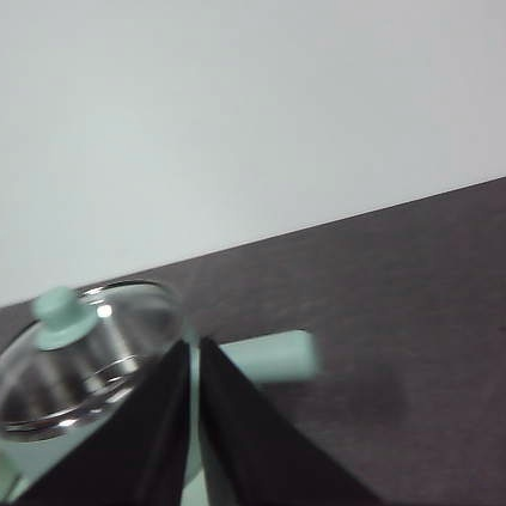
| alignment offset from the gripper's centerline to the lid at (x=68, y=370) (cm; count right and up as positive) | -7.9, -13.7 |
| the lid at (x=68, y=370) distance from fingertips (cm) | 24.3 |
